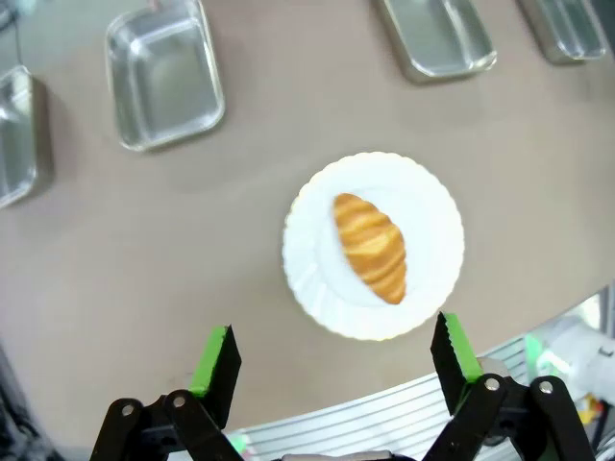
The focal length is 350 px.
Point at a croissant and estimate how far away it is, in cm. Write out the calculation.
Position in the image: (372, 240)
Opposite edges: (347, 193), (401, 300)
Size in the image = sqrt((401 - 347)**2 + (300 - 193)**2) = 120 px
Real size ~ 14.2 cm
Distance from the camera = focal length * real size / size in the image = 350 * 14.2 / 120 = 41.4 cm
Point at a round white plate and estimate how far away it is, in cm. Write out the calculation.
Position in the image: (391, 181)
Opposite edges: (373, 153), (373, 339)
Size in the image = 339 - 153 = 186 px
Real size ~ 22.7 cm
Distance from the camera = focal length * real size / size in the image = 350 * 22.7 / 186 = 42.7 cm
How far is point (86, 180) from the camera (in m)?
0.39
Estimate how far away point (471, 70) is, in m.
0.38
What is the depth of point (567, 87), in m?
0.42
